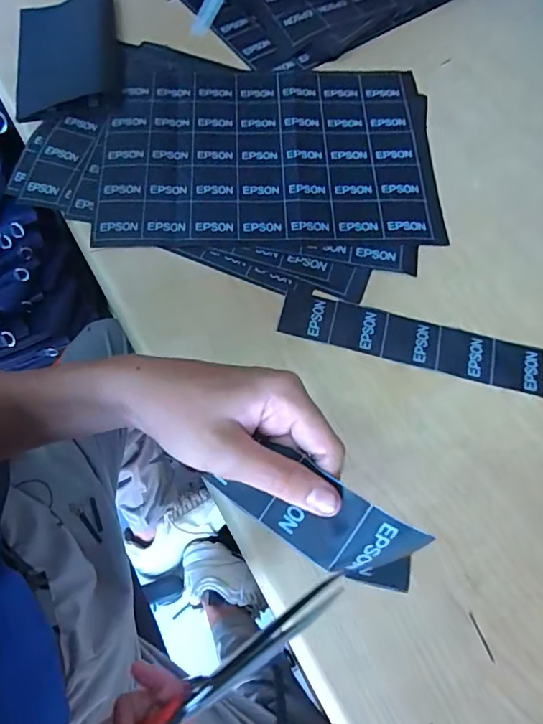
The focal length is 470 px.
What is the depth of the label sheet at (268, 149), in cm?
43.4
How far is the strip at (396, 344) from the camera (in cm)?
35.8
